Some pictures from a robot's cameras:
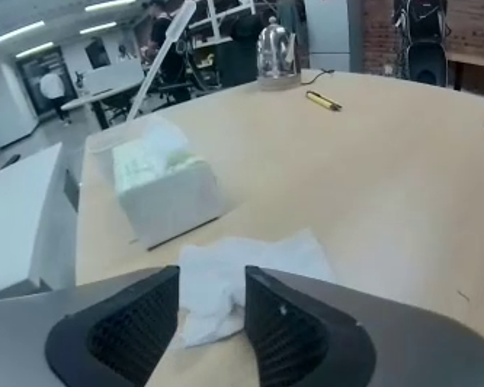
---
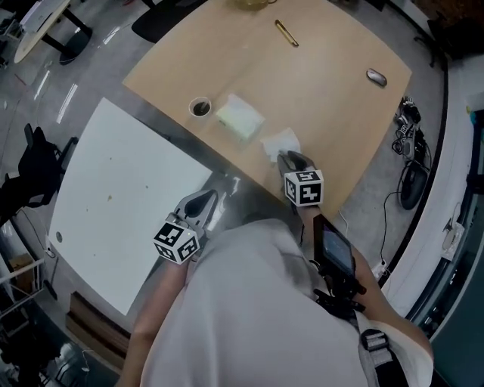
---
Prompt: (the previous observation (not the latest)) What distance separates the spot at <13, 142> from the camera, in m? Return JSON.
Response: {"value_m": 3.91}

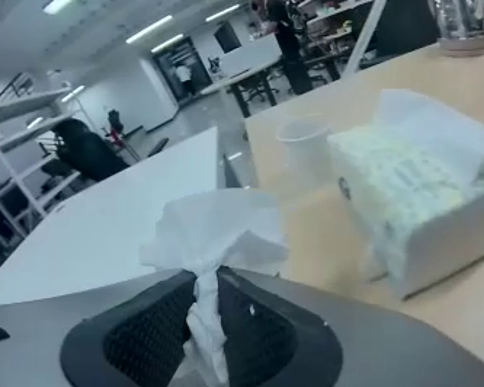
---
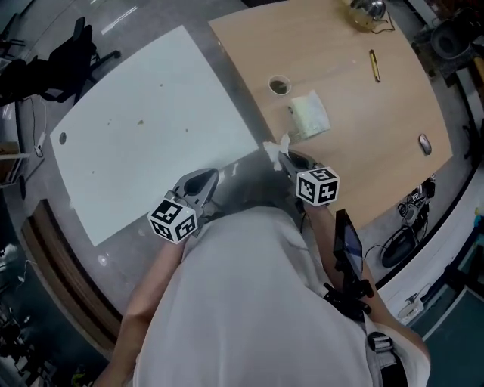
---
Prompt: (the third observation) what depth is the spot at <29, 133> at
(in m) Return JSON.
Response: {"value_m": 1.84}

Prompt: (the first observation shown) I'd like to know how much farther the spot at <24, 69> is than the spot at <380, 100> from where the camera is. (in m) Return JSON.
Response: {"value_m": 3.17}

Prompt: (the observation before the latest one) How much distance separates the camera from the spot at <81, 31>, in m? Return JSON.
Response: {"value_m": 2.71}

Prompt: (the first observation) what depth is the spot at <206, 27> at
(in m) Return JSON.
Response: {"value_m": 3.50}

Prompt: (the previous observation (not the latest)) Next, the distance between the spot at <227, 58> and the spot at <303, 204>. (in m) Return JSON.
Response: {"value_m": 2.32}

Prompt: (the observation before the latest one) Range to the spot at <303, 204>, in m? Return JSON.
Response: {"value_m": 0.27}

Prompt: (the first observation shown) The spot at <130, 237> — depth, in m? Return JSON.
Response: {"value_m": 0.24}

